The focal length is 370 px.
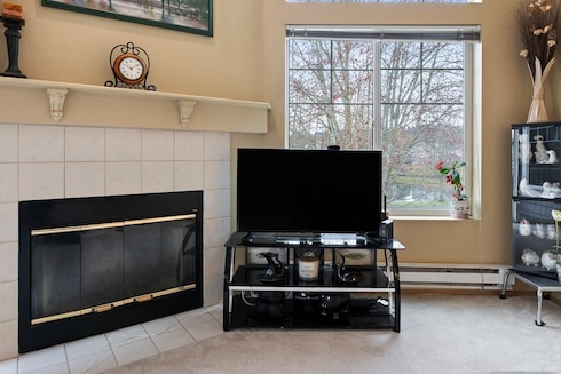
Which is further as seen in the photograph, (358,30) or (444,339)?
(358,30)

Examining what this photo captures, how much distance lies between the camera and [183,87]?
2.60 m

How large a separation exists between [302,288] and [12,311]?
5.39 ft

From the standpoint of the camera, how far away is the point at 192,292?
9.00ft

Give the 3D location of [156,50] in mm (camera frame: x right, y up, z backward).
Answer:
(-834, 919, -2486)

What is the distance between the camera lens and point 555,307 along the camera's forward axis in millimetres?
2725

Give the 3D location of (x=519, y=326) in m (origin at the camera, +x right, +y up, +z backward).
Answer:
(1.54, -0.90, -2.42)

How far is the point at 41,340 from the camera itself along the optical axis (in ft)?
7.31

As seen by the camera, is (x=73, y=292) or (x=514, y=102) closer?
(x=73, y=292)

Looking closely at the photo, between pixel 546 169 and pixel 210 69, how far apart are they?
2510mm

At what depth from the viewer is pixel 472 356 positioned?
6.84 feet

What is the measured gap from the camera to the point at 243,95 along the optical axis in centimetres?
283

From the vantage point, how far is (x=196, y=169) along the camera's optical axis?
2695 millimetres

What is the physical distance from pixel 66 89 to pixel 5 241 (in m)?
0.90

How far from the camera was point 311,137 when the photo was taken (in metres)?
3.05

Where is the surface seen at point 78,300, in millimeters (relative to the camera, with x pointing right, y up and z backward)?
(-1222, -682, -2341)

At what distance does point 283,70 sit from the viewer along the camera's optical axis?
9.43 feet

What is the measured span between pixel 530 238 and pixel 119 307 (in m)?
2.88

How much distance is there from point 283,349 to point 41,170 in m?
1.72

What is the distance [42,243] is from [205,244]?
997 millimetres

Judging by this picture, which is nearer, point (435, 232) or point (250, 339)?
point (250, 339)
